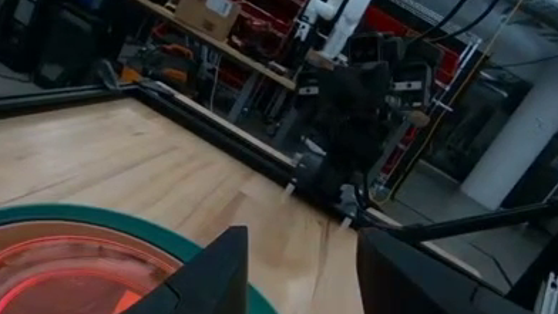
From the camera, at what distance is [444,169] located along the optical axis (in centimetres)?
471.3

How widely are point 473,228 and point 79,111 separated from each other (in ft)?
2.012

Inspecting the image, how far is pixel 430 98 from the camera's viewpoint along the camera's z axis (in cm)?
58.0

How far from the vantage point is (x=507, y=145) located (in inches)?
177.28

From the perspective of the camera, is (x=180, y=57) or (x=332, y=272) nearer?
(x=332, y=272)

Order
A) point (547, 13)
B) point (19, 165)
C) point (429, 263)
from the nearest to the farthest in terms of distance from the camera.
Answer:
point (429, 263) → point (19, 165) → point (547, 13)

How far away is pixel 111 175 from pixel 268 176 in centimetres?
32.7

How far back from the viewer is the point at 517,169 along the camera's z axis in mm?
4489

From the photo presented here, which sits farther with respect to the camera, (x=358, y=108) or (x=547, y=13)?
(x=547, y=13)

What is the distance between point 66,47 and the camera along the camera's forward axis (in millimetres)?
2685

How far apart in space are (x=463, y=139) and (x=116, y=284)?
474.2 cm

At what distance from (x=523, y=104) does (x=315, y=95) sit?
4.495 metres

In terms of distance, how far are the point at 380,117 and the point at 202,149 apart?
0.277 meters

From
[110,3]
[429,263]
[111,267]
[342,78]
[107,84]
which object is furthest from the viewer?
[110,3]

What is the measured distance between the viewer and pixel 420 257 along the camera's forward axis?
0.282 feet

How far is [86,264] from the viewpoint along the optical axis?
11.95 inches

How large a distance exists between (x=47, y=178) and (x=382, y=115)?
44.8 cm

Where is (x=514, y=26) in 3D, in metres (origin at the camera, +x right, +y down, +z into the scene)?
(2.204, -1.224, 4.390)

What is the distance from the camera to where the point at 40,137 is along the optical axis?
487 millimetres

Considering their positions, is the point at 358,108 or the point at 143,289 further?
the point at 358,108

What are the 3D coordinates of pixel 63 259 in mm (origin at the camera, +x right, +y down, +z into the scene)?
(-141, 67, 294)

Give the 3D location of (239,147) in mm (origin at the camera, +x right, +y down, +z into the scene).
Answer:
(-68, -17, 793)

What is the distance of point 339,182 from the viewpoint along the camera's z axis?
0.776m
